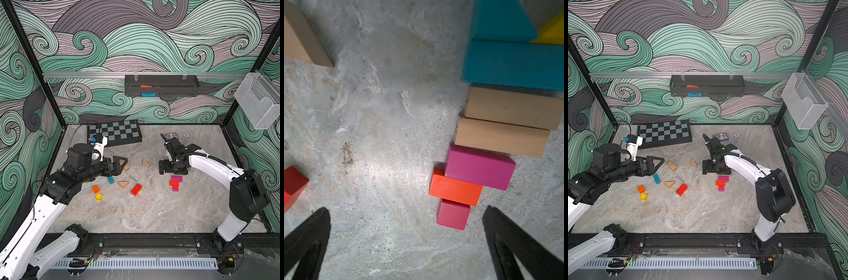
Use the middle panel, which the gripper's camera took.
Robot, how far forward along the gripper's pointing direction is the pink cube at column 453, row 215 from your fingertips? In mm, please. I'd say 55 mm.
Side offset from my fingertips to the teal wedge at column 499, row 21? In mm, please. That's 65 mm to the right.
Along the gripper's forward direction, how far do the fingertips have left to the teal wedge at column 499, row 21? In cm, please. Still 7.1 cm.
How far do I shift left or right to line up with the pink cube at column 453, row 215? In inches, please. 2.0 in to the right, approximately.
